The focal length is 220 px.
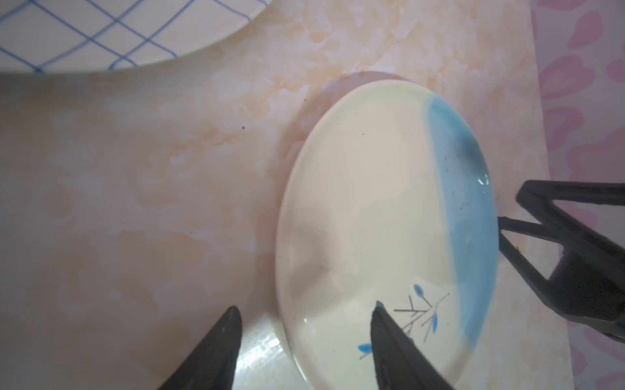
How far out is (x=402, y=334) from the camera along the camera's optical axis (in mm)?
74

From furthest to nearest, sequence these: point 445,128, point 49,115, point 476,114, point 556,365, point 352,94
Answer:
point 556,365 → point 476,114 → point 445,128 → point 352,94 → point 49,115

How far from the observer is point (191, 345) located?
0.095 metres

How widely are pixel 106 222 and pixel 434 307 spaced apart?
0.680 feet

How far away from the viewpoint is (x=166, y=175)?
0.302 ft

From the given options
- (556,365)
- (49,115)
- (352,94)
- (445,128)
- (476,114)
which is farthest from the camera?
(556,365)

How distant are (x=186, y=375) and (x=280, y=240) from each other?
2.42 inches

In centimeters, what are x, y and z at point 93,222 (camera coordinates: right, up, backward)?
(-7.8, -1.0, -8.1)

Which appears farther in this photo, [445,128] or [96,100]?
[445,128]

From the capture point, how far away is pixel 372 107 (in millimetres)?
142

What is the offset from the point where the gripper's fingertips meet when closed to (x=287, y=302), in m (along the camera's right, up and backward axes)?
(-0.008, -0.002, -0.021)

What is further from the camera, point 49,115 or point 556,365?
point 556,365

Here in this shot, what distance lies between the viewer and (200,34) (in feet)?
0.298

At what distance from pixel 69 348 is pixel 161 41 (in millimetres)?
111

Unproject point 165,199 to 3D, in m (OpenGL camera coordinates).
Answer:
(-0.058, -0.002, -0.092)

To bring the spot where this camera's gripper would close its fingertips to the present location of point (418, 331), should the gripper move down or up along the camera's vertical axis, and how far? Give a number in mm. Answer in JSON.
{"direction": "down", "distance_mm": 42}

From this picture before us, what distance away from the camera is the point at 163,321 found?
0.296 feet

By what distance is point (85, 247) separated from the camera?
0.262 feet

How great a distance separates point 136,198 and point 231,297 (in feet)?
0.187

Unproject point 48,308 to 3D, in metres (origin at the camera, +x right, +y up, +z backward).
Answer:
(-0.088, -0.037, -0.075)

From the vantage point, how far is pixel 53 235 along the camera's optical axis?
0.076m

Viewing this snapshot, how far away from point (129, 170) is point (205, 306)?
6.2 centimetres

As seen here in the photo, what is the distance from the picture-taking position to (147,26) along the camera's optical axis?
0.277 ft

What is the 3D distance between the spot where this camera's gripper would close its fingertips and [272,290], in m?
0.024

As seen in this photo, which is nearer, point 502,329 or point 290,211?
point 290,211

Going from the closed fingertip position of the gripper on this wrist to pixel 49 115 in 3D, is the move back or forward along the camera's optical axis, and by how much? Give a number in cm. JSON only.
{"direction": "back", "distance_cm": 1.7}

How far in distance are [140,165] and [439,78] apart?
22.0 cm
